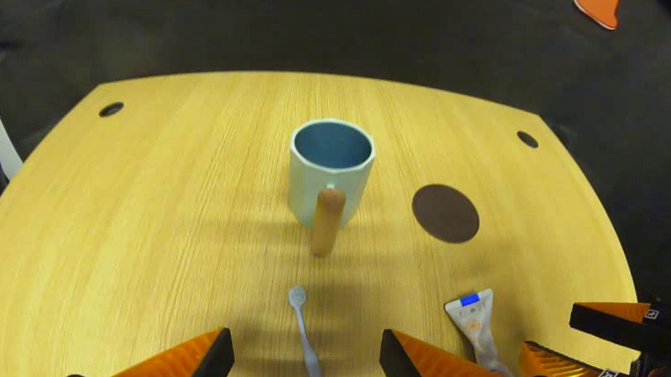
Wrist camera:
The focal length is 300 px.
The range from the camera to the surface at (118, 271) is 20.2 cm.
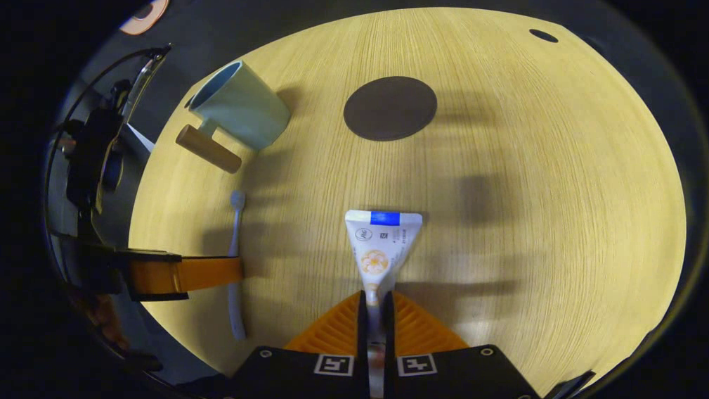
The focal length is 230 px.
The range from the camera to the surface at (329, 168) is 18.9 cm.
